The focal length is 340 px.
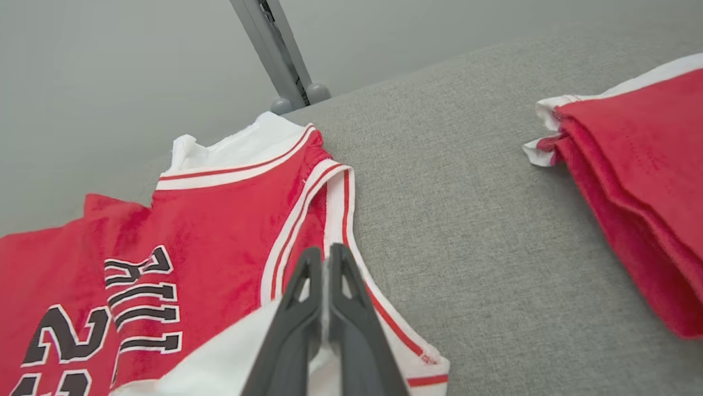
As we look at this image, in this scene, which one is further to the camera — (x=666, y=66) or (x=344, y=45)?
(x=344, y=45)

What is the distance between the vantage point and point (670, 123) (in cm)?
15.5

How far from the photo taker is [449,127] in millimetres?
238

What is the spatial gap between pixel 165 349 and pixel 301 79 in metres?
0.38

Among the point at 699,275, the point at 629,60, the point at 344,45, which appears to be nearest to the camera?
the point at 699,275

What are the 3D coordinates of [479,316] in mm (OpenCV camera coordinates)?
(58, 55, 162)

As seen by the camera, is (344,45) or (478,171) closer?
(478,171)

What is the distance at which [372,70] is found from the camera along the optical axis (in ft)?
1.51

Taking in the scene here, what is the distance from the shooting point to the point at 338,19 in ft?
1.33

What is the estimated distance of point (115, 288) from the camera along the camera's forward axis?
186mm

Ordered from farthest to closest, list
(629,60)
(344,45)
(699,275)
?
(344,45) > (629,60) > (699,275)

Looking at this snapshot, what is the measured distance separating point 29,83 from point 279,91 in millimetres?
323

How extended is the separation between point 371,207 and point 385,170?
0.03m

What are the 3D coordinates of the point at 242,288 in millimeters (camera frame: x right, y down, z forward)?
(-57, 48, 176)

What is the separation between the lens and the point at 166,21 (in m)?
0.37

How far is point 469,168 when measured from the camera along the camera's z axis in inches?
8.37

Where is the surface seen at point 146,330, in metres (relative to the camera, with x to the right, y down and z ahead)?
(-0.106, 0.069, 0.168)

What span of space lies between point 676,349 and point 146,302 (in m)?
0.24

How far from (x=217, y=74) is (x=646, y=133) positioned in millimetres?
426

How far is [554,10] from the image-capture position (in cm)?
43.2

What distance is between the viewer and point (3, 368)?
0.17m

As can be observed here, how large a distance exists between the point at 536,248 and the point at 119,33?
1.527 feet
